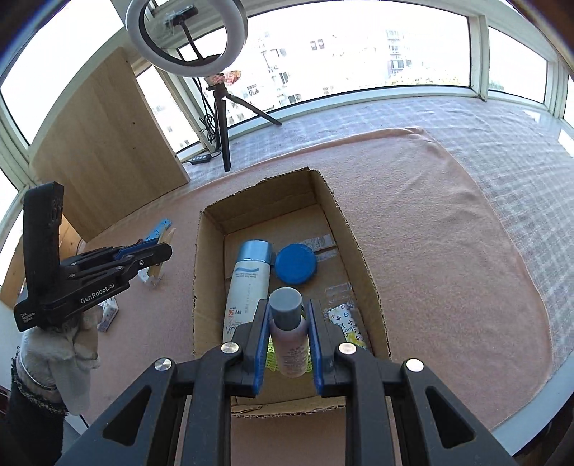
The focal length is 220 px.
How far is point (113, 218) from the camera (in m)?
0.524
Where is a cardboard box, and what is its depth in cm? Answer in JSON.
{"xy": [286, 209], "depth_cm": 31.5}
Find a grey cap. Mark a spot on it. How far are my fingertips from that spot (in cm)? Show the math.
Where the fingertips would meet: at (290, 309), depth ≈ 12.9 cm
Grey cap: at (286, 300), depth ≈ 9.7 cm
Forward = object depth − fingertip depth = 9.7 − 12.9 = -3.2 cm
Right of the fingertips ≈ -0.2 cm
Down from the fingertips ≈ -1.3 cm
Straight-line distance = √(forward² + right² + down²) = √((-3.2)² + (-0.2)² + (-1.3)²) = 3.5 cm
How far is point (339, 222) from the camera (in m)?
0.233
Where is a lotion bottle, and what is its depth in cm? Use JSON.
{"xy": [287, 326], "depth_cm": 9.9}
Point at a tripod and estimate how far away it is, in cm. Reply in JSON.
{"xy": [220, 91], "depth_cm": 36.4}
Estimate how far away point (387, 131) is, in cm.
36.7
